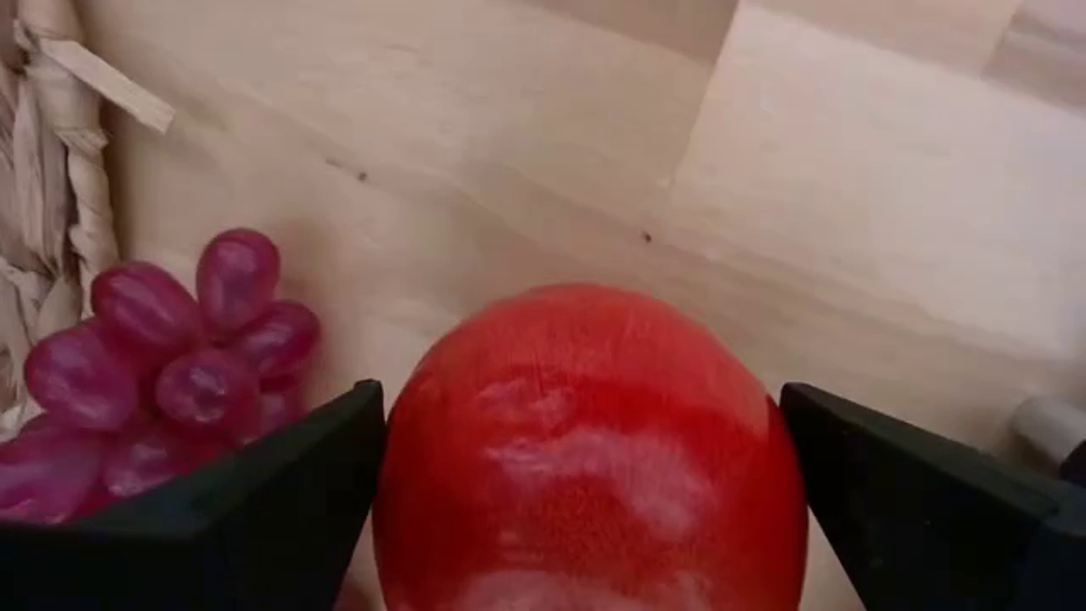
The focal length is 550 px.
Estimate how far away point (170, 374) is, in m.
0.107
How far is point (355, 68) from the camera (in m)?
0.121
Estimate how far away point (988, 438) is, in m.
0.130
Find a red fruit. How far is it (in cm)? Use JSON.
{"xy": [584, 450], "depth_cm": 7.6}
